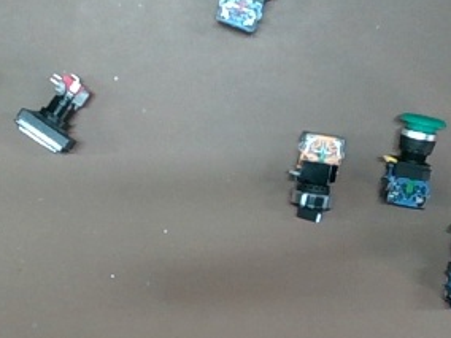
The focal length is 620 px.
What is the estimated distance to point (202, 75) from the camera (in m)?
0.552

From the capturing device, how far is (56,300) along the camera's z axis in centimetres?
58.4

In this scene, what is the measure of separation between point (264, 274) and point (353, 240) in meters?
0.088

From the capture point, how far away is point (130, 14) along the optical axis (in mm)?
545

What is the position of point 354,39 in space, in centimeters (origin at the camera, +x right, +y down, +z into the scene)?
(11.2, -11.3, 54.8)

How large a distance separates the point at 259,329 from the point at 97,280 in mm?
163

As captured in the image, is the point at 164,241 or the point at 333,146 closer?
the point at 333,146

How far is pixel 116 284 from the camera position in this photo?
1.906 ft

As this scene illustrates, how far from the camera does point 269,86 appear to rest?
554 mm

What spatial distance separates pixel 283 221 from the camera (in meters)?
0.572

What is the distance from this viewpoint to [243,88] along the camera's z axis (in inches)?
21.81

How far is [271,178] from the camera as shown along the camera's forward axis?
1.856ft

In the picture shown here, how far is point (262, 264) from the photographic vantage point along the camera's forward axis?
0.578 meters

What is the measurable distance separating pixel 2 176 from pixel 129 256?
5.54 inches

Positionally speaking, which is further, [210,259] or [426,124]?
[210,259]

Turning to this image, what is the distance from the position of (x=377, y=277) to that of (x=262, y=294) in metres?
0.108

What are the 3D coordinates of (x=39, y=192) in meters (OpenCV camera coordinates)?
(-0.176, 0.022, 0.568)

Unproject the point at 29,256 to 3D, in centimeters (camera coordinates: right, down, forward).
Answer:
(-18.9, 8.4, 57.7)

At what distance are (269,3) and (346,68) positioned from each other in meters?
0.089

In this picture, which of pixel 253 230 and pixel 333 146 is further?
pixel 253 230

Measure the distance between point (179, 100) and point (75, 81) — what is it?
0.094 meters
